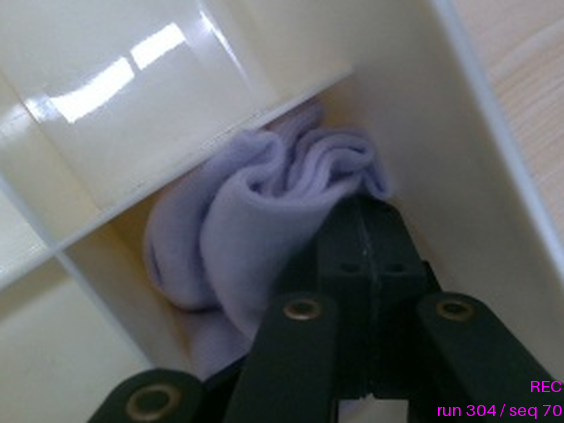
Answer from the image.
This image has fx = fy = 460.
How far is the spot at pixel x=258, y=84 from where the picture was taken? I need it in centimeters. 12.4 centimetres.
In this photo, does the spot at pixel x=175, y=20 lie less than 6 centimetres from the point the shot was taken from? No.
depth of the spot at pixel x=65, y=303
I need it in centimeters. 11.8 centimetres.
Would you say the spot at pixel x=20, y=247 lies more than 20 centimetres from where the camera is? No.
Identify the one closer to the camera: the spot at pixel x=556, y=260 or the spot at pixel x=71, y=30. The spot at pixel x=556, y=260.
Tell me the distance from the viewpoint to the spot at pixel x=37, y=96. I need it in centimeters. 11.2 centimetres.
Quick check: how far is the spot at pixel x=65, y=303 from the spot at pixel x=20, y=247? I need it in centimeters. 1.7 centimetres.
